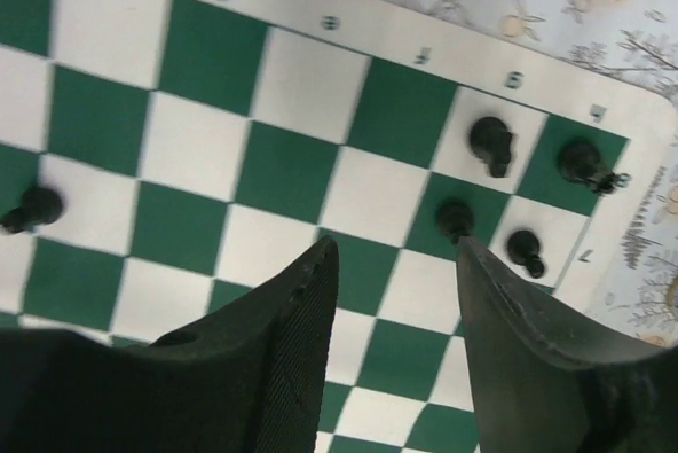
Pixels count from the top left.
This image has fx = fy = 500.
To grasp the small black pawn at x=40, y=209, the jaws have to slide left.
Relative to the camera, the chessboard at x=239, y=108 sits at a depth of 19.0 cm.
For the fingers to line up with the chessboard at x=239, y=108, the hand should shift 6.1 cm left.
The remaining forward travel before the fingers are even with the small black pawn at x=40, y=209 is 3.3 cm.
